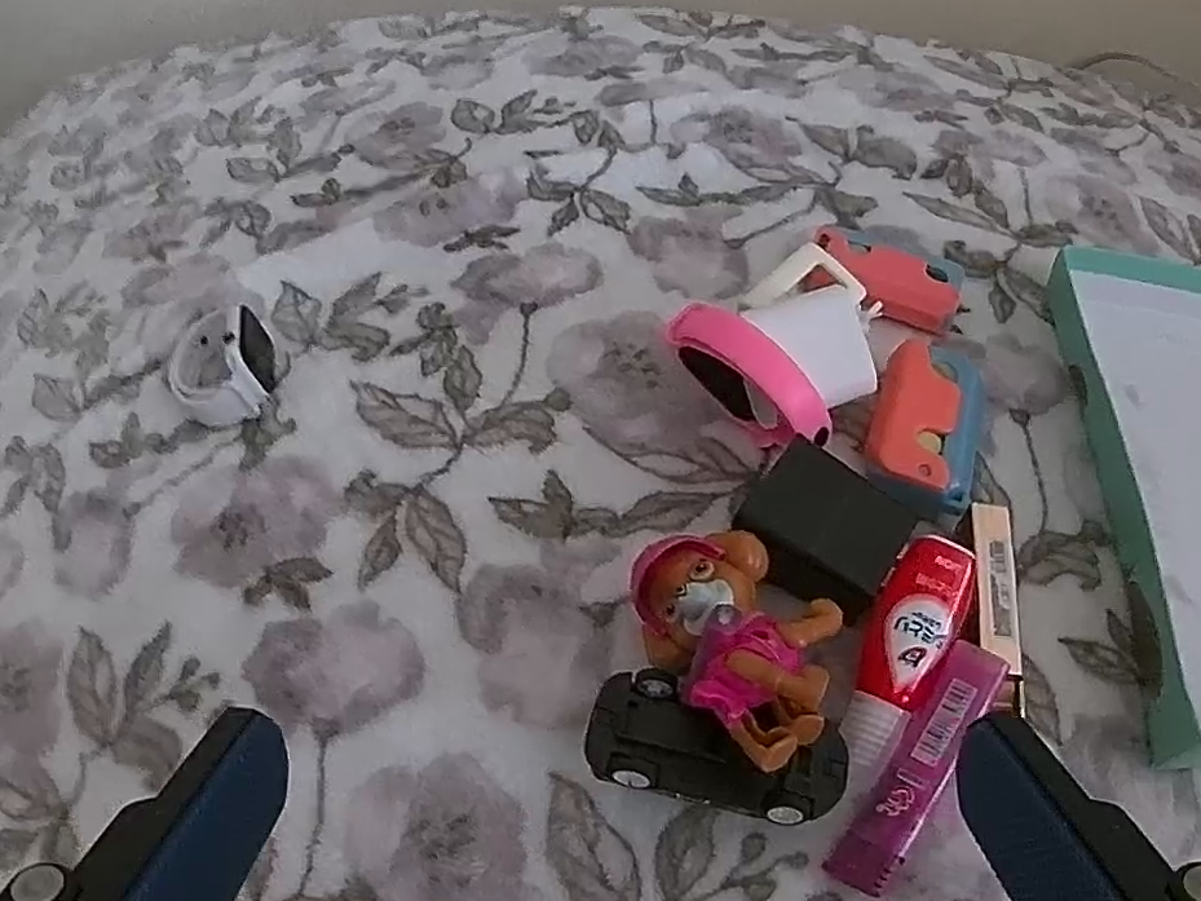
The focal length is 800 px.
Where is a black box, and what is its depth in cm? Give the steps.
Location: (826, 526)
Edges: (782, 589), (854, 470)
Size in pixels = √((854 - 782)² + (589 - 470)²) = 139 px
Actual size ≈ 4.5 cm
Distance from the camera = focal length · actual size / size in pixels = 800 · 4.5 / 139 = 25.9 cm
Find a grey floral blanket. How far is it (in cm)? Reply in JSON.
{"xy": [389, 533], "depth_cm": 28.3}
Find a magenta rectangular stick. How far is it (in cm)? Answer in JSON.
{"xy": [910, 771], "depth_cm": 20.7}
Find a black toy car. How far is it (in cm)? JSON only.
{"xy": [697, 758], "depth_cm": 20.7}
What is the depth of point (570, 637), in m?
0.26
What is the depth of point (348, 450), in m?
0.31
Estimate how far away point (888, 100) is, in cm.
43.5
